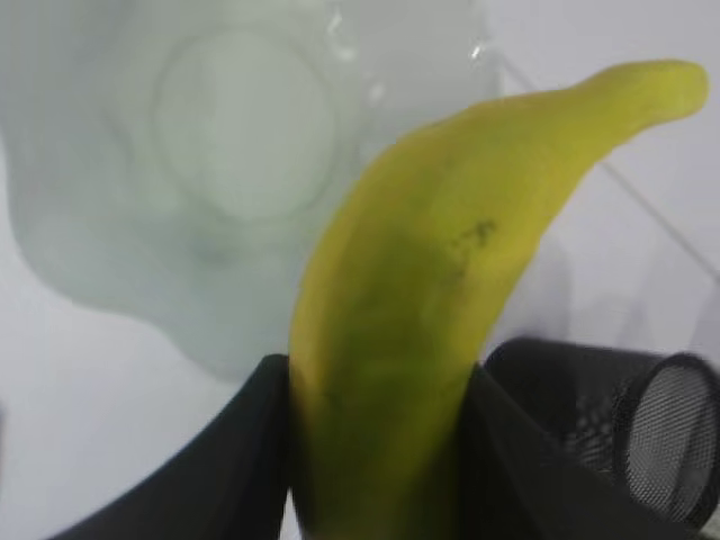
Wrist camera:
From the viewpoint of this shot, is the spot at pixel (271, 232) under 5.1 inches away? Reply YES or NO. NO.
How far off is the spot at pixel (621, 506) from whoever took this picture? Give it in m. It's about 0.069 metres away.
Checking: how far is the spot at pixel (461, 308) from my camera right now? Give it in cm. Roughly 9.0 centimetres.
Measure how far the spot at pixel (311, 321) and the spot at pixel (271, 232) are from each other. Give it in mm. Approximately 185 millimetres.
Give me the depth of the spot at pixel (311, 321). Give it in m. 0.097 metres, roughly.
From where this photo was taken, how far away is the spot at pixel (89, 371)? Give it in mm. Around 236 millimetres.
